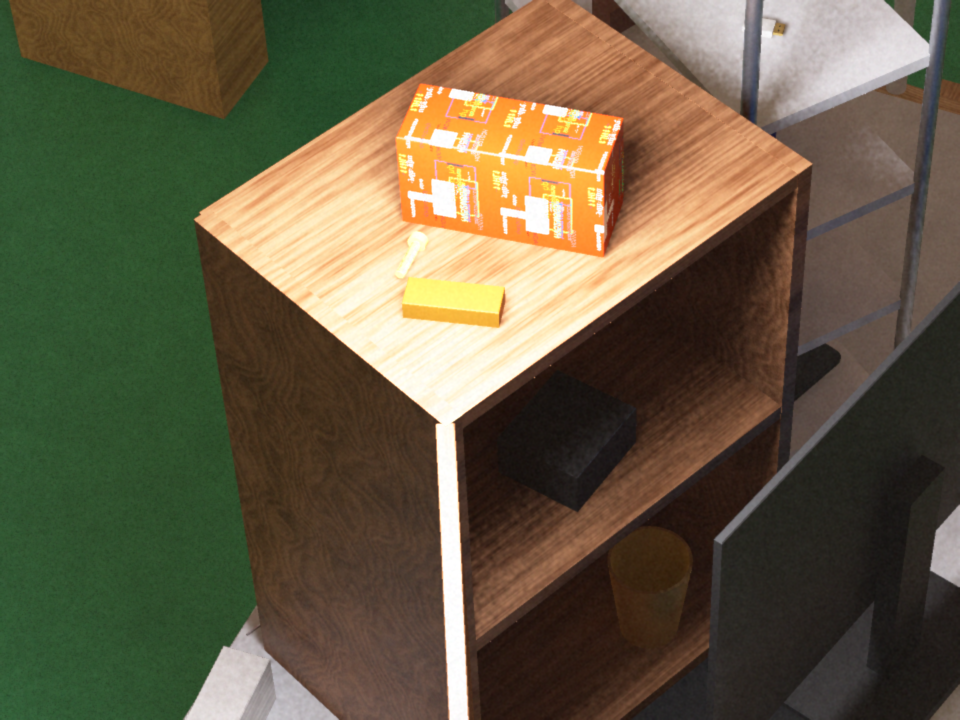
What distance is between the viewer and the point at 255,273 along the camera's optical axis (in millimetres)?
2183

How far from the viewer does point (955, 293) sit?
7.623 feet

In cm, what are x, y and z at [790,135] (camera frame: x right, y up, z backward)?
(30.3, 21.9, -264.0)

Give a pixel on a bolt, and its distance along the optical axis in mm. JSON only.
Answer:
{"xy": [415, 246], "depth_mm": 2176}

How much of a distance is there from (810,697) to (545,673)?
25.6cm

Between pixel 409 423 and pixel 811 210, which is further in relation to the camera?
pixel 811 210

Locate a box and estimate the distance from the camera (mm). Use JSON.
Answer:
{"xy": [511, 169], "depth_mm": 2129}

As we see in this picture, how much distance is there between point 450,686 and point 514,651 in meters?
0.74

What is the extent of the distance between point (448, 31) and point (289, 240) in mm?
2378

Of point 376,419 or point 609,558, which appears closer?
point 376,419

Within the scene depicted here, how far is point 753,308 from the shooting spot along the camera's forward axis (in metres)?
2.40

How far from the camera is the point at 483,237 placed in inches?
86.41

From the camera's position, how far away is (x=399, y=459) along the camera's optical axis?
2.16m

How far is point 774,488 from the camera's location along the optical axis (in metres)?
2.19

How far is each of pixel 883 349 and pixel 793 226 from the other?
25.96 inches

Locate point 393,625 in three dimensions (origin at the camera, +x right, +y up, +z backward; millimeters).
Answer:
(-76, -233, -2370)

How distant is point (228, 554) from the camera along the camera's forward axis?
3.81m

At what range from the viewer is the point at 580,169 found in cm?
210.8

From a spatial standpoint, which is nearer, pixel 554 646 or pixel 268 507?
pixel 268 507
